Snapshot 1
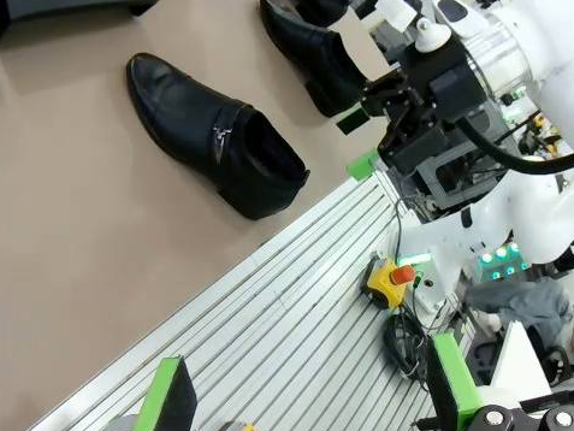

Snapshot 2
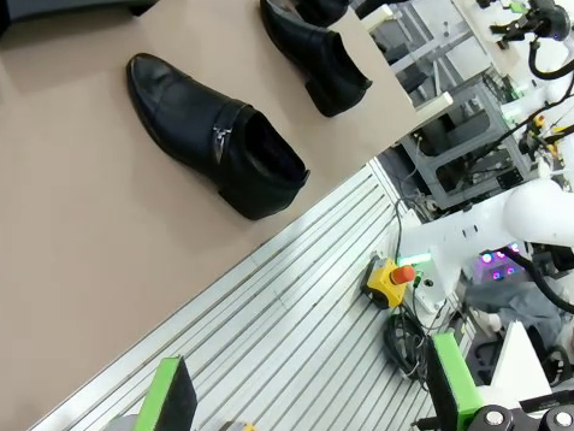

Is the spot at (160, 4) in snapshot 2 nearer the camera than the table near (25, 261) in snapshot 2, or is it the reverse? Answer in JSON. {"value": "table near (25, 261) in snapshot 2"}
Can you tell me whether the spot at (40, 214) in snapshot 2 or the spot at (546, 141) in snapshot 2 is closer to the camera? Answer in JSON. {"value": "spot at (40, 214) in snapshot 2"}
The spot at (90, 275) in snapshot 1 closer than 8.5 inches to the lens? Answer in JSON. {"value": false}
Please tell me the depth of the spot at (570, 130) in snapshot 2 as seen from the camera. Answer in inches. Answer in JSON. {"value_in": 103.4}
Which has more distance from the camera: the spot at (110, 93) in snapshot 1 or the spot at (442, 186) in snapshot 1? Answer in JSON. {"value": "spot at (442, 186) in snapshot 1"}
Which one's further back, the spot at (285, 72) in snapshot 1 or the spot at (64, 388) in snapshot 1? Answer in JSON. {"value": "spot at (285, 72) in snapshot 1"}
